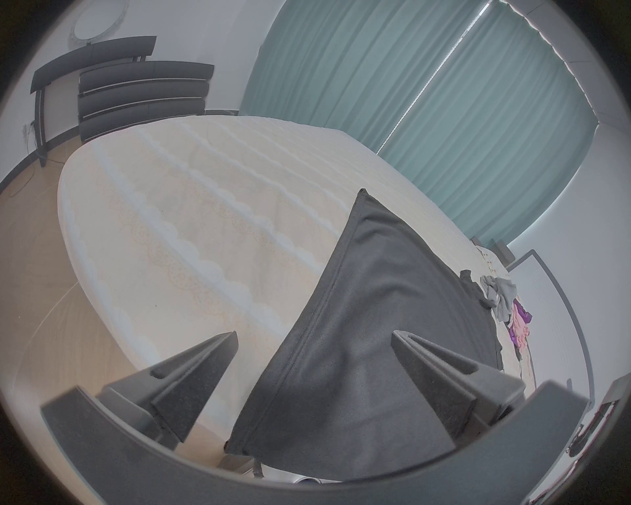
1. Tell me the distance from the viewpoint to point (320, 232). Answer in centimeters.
22.1 centimeters.
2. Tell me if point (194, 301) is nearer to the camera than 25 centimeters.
Yep.
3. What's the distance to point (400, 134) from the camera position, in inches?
47.3 inches.
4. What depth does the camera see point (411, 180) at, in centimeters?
137.3 centimeters.
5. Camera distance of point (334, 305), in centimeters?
16.0 centimeters.
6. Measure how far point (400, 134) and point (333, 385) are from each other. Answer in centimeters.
172.4 centimeters.
